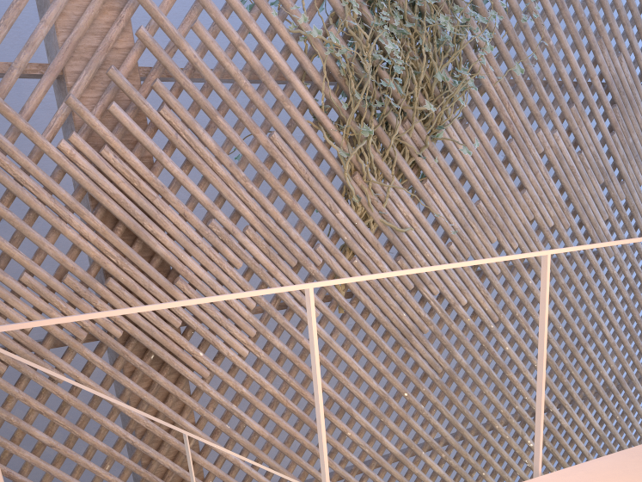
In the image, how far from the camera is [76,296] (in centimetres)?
241

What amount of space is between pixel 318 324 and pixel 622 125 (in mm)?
2079

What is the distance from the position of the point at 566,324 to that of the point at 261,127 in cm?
207

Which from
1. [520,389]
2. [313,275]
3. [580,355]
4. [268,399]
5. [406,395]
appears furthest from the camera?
[268,399]

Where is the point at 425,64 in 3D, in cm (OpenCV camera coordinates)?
(41, -63, 328)

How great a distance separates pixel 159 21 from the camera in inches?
104

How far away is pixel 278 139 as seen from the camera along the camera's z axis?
2.88 meters

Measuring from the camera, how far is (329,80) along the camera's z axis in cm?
316

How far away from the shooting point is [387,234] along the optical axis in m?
3.19

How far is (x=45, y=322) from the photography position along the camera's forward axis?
1.08 m

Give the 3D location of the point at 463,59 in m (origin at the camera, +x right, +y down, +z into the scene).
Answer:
(0.59, -0.69, 3.52)

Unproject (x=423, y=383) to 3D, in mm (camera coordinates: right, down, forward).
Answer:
(475, 612, 3305)

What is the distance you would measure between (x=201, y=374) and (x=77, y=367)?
60.0 inches

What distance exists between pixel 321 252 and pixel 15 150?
3.75ft

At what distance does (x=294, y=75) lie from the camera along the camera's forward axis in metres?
2.94

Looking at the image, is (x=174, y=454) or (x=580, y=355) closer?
(x=174, y=454)

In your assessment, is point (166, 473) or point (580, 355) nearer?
point (166, 473)

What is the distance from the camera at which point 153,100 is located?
165 inches

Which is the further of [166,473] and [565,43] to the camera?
[565,43]

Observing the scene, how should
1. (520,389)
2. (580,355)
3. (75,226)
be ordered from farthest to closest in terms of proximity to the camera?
(580,355), (520,389), (75,226)

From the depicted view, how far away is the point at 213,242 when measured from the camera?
2.71 metres

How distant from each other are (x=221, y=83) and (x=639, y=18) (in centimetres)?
237

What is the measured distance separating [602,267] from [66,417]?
3.05 m
